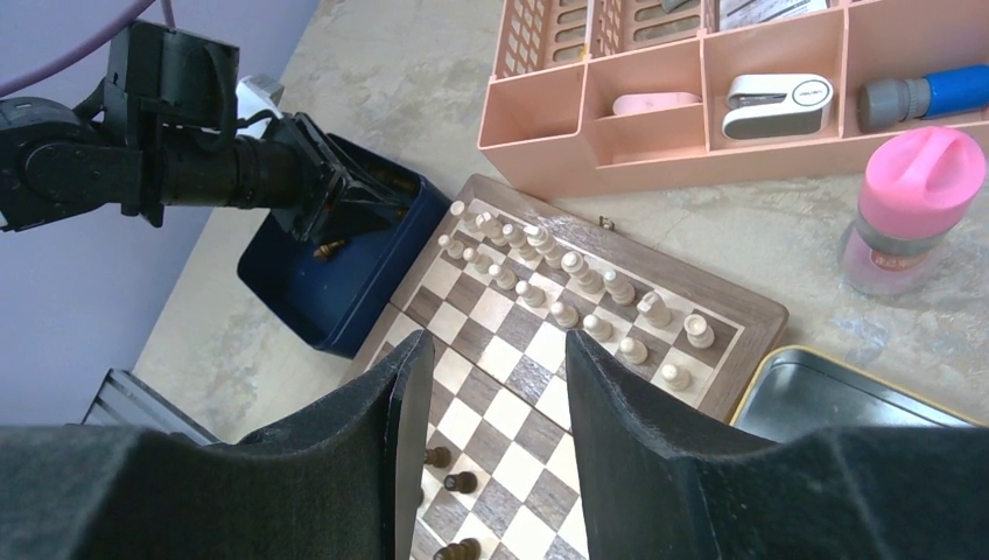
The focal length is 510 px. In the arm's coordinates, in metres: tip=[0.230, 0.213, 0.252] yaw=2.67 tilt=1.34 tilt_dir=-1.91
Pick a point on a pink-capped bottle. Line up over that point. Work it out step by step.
Pink-capped bottle: at (904, 210)
Where the gripper would land: (666, 435)
Error right in the image ~ 0.136 m
Error up in the image ~ 0.074 m
Image right, in the arm's axes = (cos(yaw), sin(yaw)) = (cos(2.67), sin(2.67)) = (-0.891, 0.454)
Image up, in the arm's axes = (-sin(yaw), cos(yaw)) = (-0.454, -0.891)
Move = error right * image right + error up * image up = 0.136 * (-0.891, 0.454) + 0.074 * (-0.454, -0.891) = (-0.155, -0.004) m
Target = tip + move = (0.230, 0.213) + (-0.155, -0.004) = (0.075, 0.209) m
Length of the move = sqrt((-0.155)**2 + (-0.004)**2) = 0.155 m
Lined up to begin with (within 0.02 m)? 0.155 >= 0.02, so no
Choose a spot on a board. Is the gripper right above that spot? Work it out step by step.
Board: at (746, 309)
Where the gripper would land: (666, 435)
Error right in the image ~ 0.066 m
Error up in the image ~ 0.072 m
Image right, in the arm's axes = (cos(yaw), sin(yaw)) = (cos(2.67), sin(2.67)) = (-0.891, 0.454)
Image up, in the arm's axes = (-sin(yaw), cos(yaw)) = (-0.454, -0.891)
Move = error right * image right + error up * image up = 0.066 * (-0.891, 0.454) + 0.072 * (-0.454, -0.891) = (-0.091, -0.034) m
Target = tip + move = (0.230, 0.213) + (-0.091, -0.034) = (0.139, 0.179) m
Length of the move = sqrt((-0.091)**2 + (-0.034)**2) = 0.097 m
Lined up (within 0.02 m)? 0.097 >= 0.02, so no
